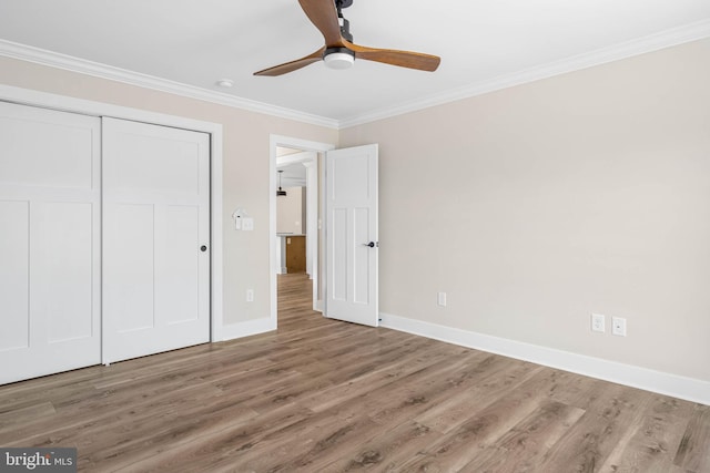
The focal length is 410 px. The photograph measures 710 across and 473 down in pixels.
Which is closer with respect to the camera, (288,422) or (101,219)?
(288,422)

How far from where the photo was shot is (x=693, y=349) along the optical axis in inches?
106

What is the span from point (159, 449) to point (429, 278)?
9.28 ft

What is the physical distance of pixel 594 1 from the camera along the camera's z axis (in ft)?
7.77

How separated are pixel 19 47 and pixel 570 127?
13.5 ft

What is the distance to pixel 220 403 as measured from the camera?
8.67 ft

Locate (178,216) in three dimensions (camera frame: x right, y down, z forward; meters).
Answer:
(-1.65, -0.19, 3.81)

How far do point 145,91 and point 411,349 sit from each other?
3.32m

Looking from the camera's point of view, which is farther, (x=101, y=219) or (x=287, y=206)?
(x=287, y=206)

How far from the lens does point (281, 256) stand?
9539 millimetres

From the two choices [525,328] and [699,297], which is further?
[525,328]

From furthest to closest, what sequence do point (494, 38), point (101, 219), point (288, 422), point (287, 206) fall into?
point (287, 206)
point (101, 219)
point (494, 38)
point (288, 422)

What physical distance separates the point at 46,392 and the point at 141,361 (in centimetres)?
73

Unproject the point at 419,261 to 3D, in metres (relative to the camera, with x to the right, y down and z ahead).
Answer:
(0.68, 0.27, 4.29)

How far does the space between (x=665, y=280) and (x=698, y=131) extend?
1010 mm

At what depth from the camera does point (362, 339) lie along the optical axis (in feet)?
13.5

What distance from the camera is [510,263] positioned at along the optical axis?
3580mm

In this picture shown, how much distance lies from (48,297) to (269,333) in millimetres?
1958

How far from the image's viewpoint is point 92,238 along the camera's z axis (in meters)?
3.33

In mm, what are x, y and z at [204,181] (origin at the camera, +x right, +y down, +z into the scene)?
(-1467, -541, 3980)

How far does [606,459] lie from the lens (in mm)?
2027

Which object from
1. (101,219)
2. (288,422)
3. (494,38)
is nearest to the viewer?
(288,422)

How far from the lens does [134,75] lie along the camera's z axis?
11.3ft
